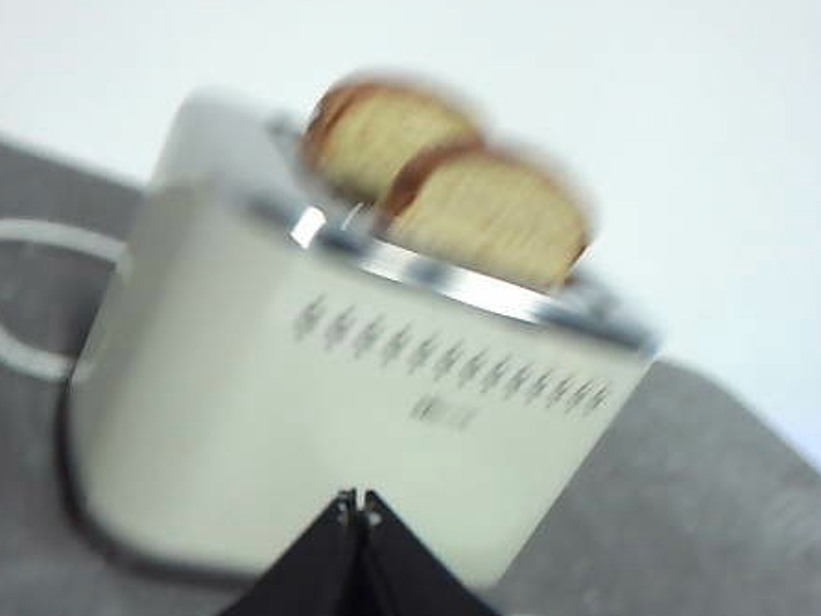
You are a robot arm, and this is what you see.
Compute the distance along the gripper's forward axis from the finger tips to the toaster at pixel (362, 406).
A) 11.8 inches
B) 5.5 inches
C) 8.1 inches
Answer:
C) 8.1 inches
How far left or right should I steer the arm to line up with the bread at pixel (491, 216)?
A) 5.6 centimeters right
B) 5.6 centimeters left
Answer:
A) 5.6 centimeters right
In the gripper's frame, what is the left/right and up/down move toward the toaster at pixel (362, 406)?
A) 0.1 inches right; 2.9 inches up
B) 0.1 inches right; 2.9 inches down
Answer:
B) 0.1 inches right; 2.9 inches down
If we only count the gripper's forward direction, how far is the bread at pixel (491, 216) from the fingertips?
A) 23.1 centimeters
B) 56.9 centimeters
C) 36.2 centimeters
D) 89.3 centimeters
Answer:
A) 23.1 centimeters
